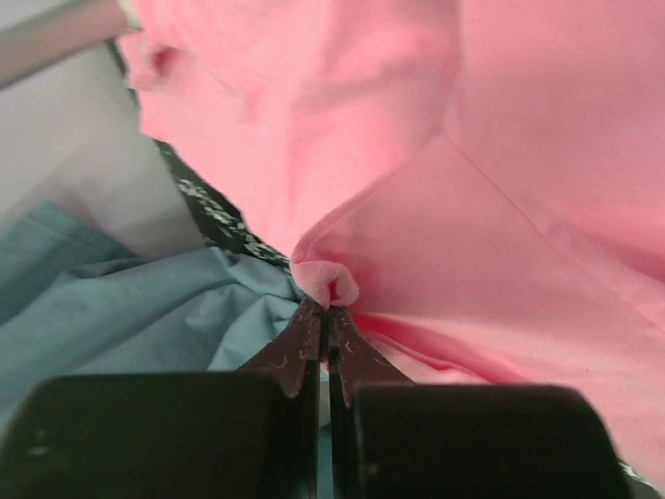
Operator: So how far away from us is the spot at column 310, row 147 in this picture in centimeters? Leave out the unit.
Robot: 26.5
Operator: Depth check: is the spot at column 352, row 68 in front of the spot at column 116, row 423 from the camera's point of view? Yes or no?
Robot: No
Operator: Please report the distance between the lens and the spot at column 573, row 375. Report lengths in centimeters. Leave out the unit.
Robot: 20.3
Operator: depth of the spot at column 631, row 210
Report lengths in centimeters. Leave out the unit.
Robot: 16.0
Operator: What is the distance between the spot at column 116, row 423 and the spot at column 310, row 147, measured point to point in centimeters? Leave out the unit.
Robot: 24.8
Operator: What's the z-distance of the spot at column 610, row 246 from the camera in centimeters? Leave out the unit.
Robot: 17.3
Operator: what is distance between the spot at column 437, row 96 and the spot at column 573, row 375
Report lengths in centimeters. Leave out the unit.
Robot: 15.3
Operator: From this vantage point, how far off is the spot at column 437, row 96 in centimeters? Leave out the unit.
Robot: 18.1
